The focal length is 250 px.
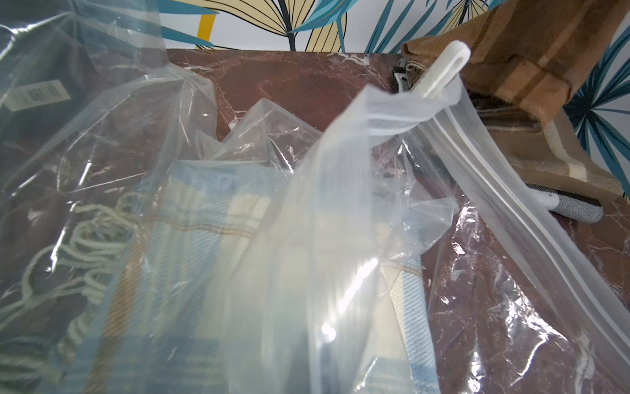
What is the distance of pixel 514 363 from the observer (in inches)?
9.46

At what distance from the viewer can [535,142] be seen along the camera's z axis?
0.39 meters

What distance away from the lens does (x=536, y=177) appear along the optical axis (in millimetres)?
349

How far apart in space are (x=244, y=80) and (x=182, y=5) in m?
0.12

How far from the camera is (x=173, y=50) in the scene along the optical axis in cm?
34.9

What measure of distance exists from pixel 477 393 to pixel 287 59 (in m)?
0.47

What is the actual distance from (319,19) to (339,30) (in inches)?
1.89

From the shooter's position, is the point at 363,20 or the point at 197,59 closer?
the point at 197,59

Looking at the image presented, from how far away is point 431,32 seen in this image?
0.57 m

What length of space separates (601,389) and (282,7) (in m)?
0.60

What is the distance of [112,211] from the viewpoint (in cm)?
20.6

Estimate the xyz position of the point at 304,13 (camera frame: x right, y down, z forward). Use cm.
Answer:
(-1.7, -29.0, 42.0)

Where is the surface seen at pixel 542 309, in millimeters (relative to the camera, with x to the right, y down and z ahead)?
(263, 122, 282)

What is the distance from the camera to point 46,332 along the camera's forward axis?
15.2cm

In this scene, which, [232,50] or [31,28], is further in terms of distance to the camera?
[232,50]

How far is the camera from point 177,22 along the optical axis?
0.35 metres

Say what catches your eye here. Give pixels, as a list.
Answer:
- white slider (446, 70)
